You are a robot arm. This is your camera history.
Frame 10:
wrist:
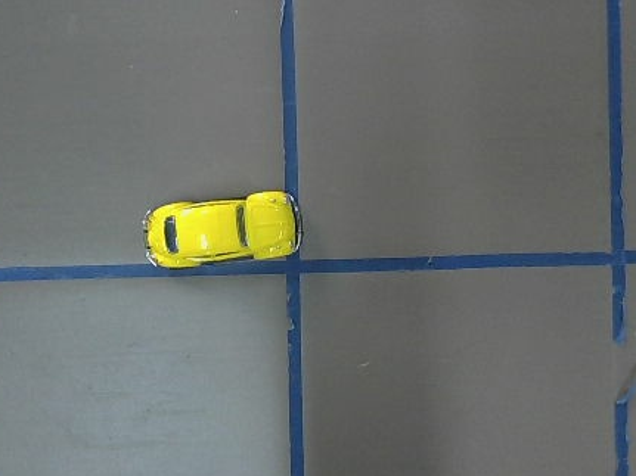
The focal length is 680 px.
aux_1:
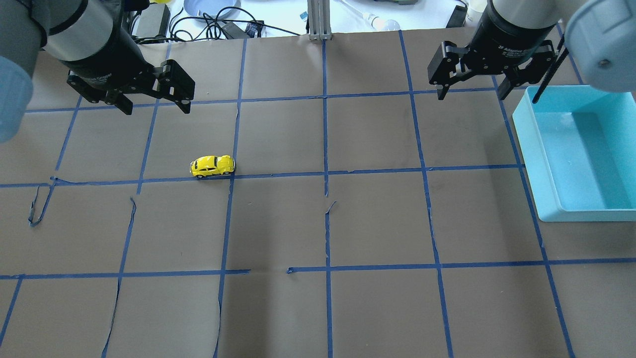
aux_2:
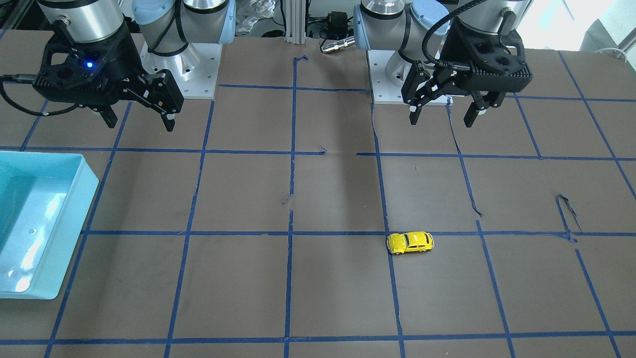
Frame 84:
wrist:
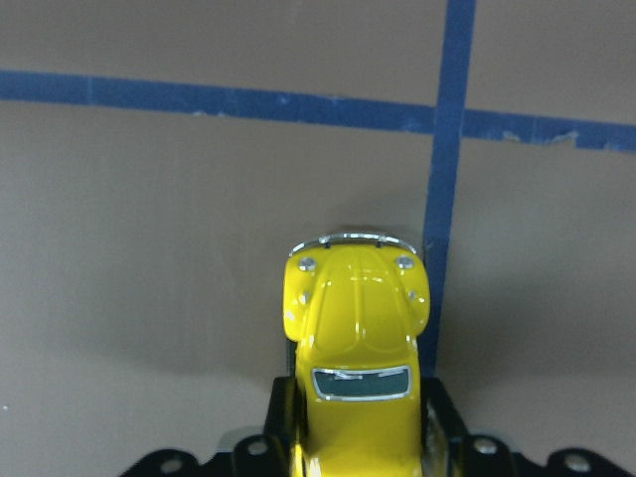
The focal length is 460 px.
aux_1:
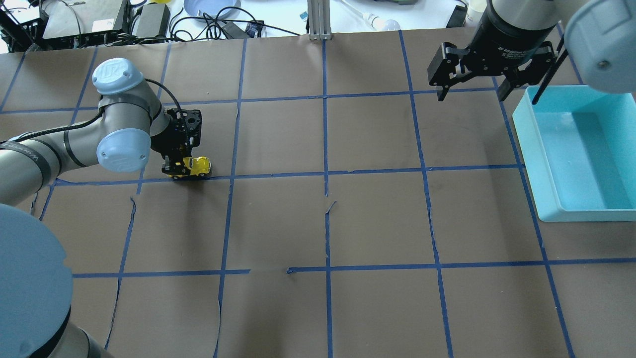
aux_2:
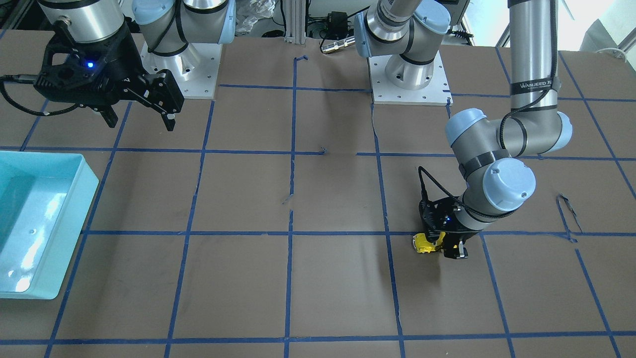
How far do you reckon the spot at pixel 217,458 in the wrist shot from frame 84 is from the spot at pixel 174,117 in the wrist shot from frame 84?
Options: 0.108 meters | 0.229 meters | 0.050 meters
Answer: 0.108 meters
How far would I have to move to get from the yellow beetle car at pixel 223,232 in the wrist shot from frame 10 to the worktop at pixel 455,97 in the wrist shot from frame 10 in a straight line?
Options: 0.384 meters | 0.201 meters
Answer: 0.201 meters
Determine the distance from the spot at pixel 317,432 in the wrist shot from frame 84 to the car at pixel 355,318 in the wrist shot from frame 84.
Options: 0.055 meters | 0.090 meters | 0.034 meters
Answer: 0.034 meters
